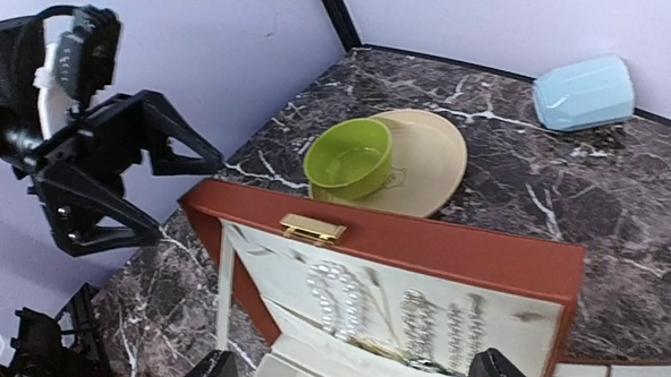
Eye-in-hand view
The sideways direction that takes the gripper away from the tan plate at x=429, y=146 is left.
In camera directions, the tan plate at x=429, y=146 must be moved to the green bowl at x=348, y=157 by 102 millimeters left, 13 millimeters down and 27 millimeters forward.
